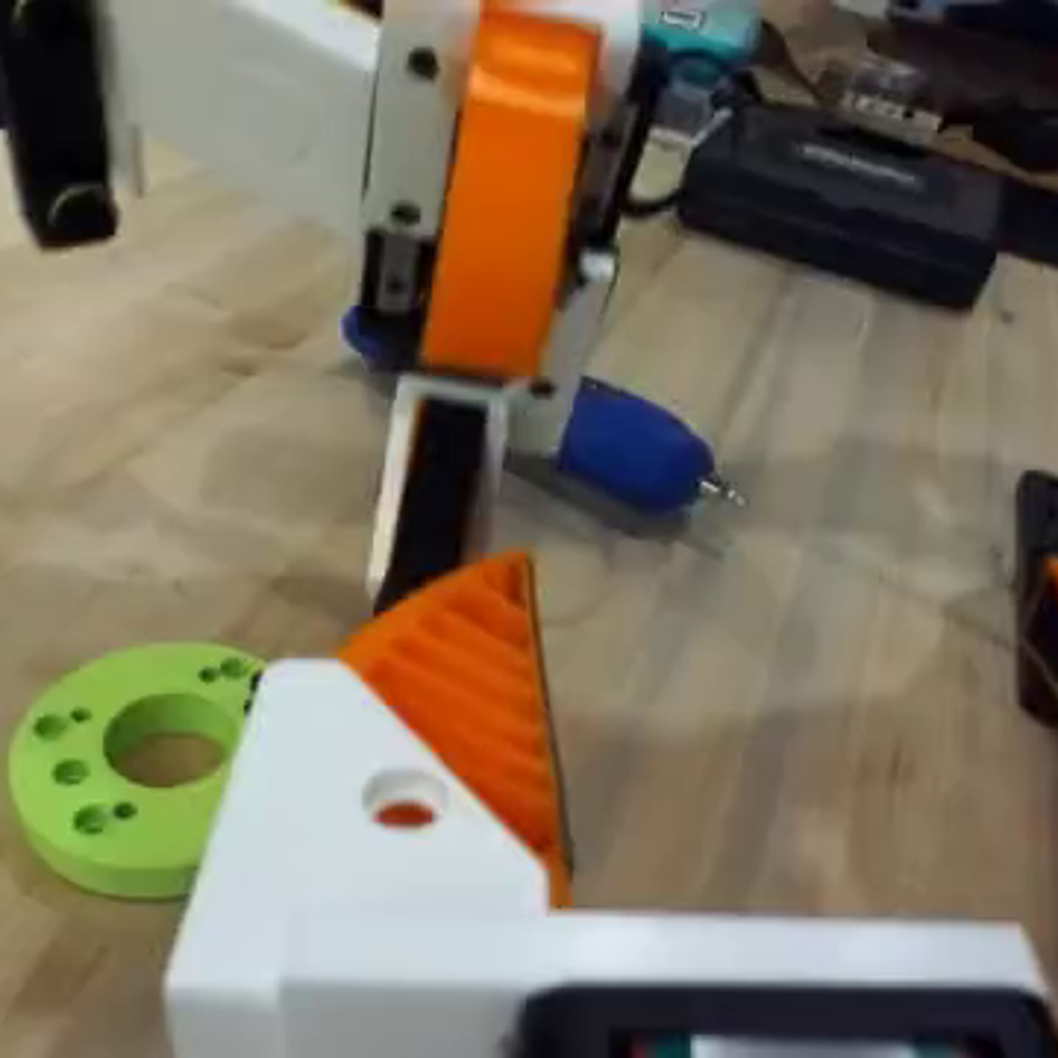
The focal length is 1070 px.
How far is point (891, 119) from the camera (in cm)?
155.4
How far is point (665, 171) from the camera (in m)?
0.853
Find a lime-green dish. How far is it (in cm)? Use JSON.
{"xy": [139, 765], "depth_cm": 33.2}
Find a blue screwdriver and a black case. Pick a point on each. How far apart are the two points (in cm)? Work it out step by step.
Blue screwdriver: pixel (624, 442), depth: about 45.5 cm
Black case: pixel (844, 189), depth: about 71.2 cm
Difference across the image: about 25.4 cm
Depth difference = 71.2 - 45.5 = 25.7 cm
Straight-line distance = sqrt(difference across the image^2 + depth difference^2) = sqrt(25.4^2 + 25.7^2) = 36.1 cm
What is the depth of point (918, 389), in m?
0.634
